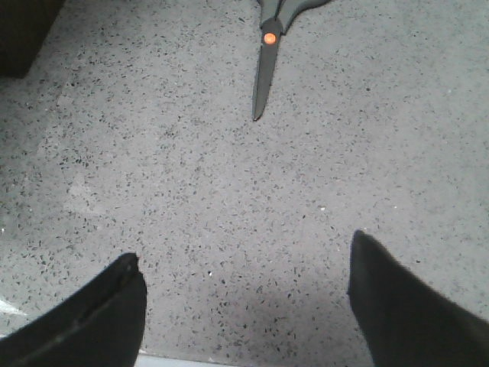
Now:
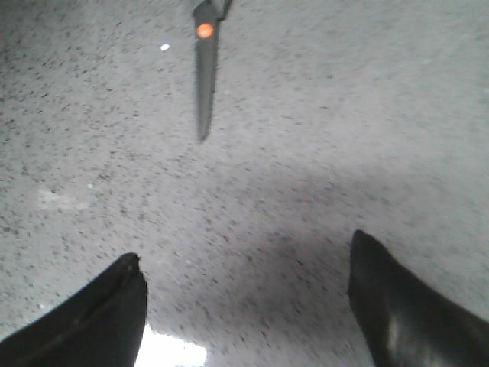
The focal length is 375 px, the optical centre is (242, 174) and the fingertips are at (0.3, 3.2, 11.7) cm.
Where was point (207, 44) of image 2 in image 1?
[269, 49]
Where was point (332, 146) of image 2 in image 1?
[367, 141]
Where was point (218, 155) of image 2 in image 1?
[268, 132]
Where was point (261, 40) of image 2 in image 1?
[313, 54]
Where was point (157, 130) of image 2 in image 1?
[219, 106]
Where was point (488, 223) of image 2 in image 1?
out of view
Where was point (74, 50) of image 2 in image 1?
[159, 37]
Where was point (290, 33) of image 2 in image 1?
[338, 53]
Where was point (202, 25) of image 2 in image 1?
[268, 34]
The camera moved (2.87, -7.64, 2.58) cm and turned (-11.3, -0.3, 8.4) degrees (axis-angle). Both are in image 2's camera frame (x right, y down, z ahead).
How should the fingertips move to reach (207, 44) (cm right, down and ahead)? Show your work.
Match in image 1: (269, 49)
Lens distortion: small
Without the rotation = (269, 49) rotated by (11.3, 0.3, -8.4) degrees = (248, -43)
Shift in y = -43 - 44 = -87 px
Pixels from centre = -43 - 174 = -217 px
Depth = (focal length * move down - pixels from centre * move ahead) / shift = (375 * (-7.64) - (-217) * 2.58) / (-87) = (-2865 - (-559.86)) / (-87) = -2305.14 / (-87) = 26.5 cm
Right of the camera = (x - centre x) * depth / focal length = (207 - 242) * 26.5 / 375 = -2.5 cm
Down from the camera = (y - centre y) * depth / focal length = (44 - 174) * 26.5 / 375 = -9.2 cm
From the fingertips = (right, down, depth) - fingertips = (-2.5, -9.2, 26.5) - (0.3, 3.2, 11.7) = (-2.8, -12.4, 14.8) cm
Between the fingers? no
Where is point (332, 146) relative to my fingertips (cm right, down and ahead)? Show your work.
Match in image 1: (367, 141)
Lens distortion: small
Without the rotation = (367, 141) rotated by (11.3, 0.3, -8.4) degrees = (363, 45)
Shift in y = 45 - 146 = -101 px
Pixels from centre = 45 - 174 = -129 px
Depth = (focal length * move down - pixels from centre * move ahead) / shift = (375 * (-7.64) - (-129) * 2.58) / (-101) = (-2865 - (-332.82)) / (-101) = -2532.18 / (-101) = 25.1 cm
Right of the camera = (x - centre x) * depth / focal length = (332 - 242) * 25.1 / 375 = 6.0 cm
Down from the camera = (y - centre y) * depth / focal length = (146 - 174) * 25.1 / 375 = -1.9 cm
From the fingertips = (right, down, depth) - fingertips = (6.0, -1.9, 25.1) - (0.3, 3.2, 11.7) = (5.7, -5.1, 13.4) cm
Between the fingers? no
